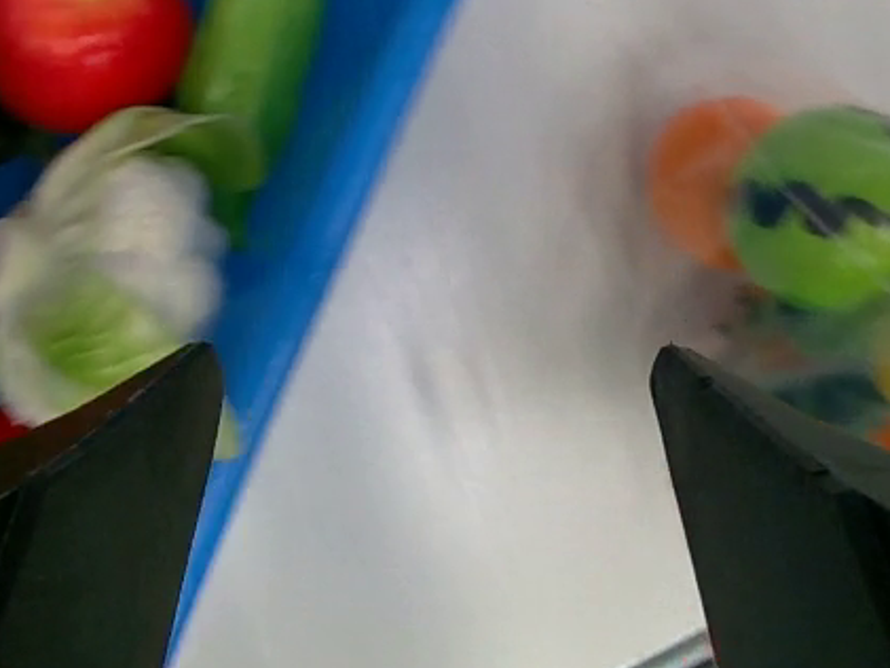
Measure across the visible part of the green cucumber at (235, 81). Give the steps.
Physical size ≈ 4.6 cm
Endpoints: (185, 66), (298, 101)
Size in pixels = √((298 − 185)² + (101 − 66)²) = 118 px
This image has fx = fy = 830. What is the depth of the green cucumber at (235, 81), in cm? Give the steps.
Depth = focal length × physical size / size in pixels = 830 × 4.6 / 118 = 32.4 cm
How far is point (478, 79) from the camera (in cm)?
40.8
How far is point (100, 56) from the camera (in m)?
0.29
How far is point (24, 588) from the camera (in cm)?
7.9
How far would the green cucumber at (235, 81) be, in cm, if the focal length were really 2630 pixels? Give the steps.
Depth = focal length × physical size / size in pixels = 2630 × 4.6 / 118 = 102.5 cm
